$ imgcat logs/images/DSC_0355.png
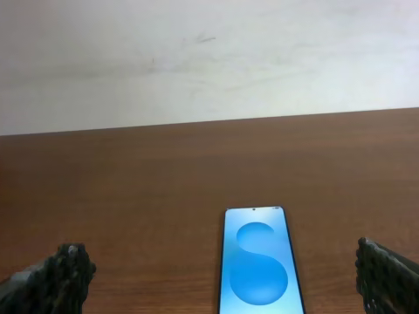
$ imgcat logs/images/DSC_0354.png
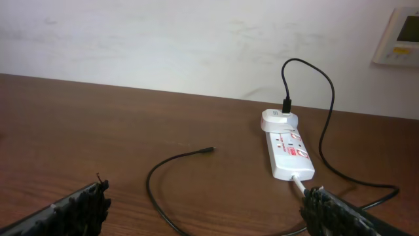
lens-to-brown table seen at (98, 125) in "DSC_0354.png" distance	461 mm
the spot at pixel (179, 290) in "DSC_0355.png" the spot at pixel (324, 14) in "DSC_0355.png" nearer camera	the spot at pixel (179, 290) in "DSC_0355.png"
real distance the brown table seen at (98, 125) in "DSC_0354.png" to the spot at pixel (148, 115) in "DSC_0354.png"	109 mm
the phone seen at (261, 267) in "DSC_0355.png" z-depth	280 mm
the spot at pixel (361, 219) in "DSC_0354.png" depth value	63 mm
